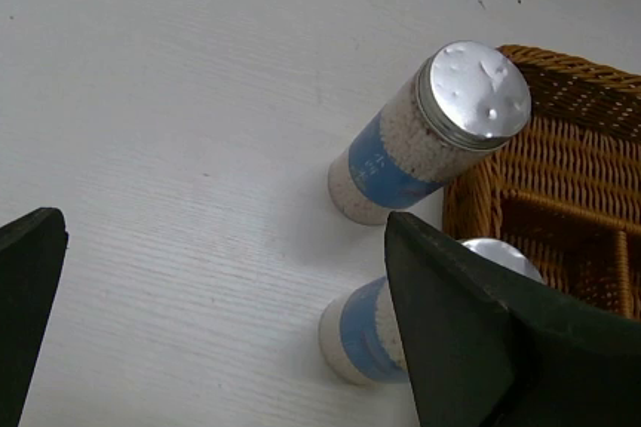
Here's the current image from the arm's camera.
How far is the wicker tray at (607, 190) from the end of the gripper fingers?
42.8 cm
